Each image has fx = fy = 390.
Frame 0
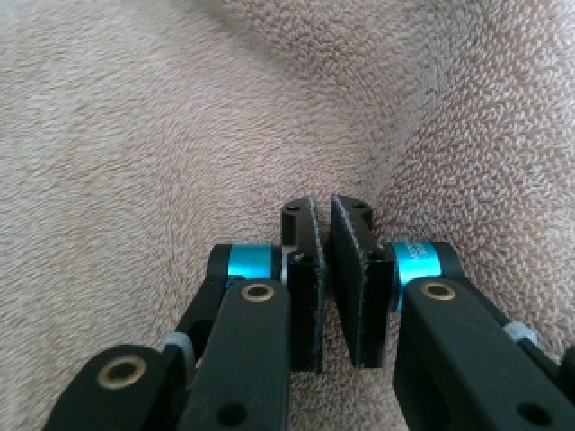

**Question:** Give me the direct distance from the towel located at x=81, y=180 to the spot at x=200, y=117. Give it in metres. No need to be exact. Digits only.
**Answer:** 0.05

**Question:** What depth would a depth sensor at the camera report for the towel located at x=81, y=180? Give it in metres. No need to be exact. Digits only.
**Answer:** 0.15

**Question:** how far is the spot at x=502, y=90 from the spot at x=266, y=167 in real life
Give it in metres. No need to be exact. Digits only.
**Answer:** 0.08

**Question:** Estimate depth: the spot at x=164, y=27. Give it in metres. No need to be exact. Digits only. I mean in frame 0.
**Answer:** 0.17

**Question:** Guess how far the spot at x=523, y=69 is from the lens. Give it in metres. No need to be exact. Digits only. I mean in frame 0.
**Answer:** 0.12

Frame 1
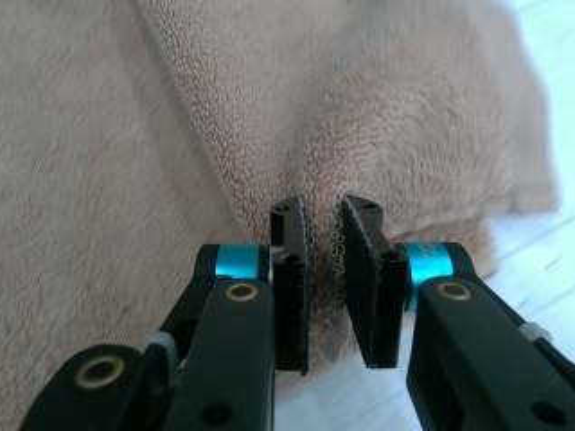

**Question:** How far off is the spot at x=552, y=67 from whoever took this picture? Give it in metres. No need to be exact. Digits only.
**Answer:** 0.17

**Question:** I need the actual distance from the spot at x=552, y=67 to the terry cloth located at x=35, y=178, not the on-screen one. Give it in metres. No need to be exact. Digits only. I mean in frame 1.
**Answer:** 0.23

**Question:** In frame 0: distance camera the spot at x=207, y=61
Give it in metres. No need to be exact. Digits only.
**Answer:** 0.16

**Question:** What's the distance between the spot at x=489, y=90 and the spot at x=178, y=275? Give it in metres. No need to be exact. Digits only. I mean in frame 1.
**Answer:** 0.13

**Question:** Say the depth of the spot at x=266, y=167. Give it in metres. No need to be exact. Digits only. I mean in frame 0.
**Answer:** 0.14

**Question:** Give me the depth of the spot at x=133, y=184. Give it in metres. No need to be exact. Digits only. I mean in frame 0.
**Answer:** 0.15

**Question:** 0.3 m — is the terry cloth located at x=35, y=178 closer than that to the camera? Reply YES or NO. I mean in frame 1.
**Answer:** YES

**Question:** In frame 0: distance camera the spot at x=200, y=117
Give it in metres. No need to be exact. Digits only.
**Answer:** 0.16

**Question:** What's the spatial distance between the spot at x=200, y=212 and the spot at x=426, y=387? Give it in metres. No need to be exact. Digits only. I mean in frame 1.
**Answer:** 0.10

